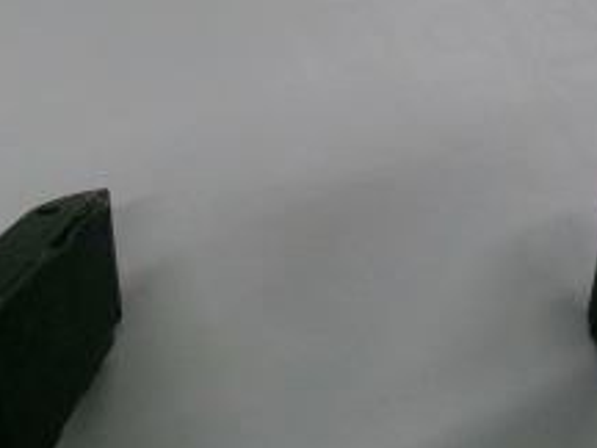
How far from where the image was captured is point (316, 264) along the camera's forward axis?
0.112 metres

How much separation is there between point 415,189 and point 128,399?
0.065m

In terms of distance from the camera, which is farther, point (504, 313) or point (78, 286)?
point (504, 313)

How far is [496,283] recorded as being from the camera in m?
0.110

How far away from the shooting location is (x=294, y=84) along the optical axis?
12.9cm

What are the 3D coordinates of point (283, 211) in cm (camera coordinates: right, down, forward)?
(-0.3, -0.3, 11.6)

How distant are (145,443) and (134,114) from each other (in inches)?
2.57

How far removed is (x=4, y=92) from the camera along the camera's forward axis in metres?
0.128

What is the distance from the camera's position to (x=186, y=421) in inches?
3.95

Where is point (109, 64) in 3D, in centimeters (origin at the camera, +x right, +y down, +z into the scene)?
(-4.2, -3.5, 13.1)

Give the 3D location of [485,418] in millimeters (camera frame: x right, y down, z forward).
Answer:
(31, 32, 100)

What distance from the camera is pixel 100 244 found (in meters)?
0.087

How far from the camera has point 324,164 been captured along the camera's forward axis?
0.121m

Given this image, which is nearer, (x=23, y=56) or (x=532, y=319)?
(x=532, y=319)

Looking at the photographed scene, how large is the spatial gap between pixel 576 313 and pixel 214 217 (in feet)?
0.224

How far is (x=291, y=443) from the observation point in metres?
0.099

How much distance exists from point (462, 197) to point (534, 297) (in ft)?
0.075

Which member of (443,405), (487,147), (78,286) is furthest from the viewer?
(487,147)

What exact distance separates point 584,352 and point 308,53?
0.268 feet

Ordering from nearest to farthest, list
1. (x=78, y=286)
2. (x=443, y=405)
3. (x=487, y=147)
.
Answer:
(x=78, y=286), (x=443, y=405), (x=487, y=147)

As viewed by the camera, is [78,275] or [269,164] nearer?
[78,275]

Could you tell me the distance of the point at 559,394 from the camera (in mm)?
102

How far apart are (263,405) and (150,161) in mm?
53
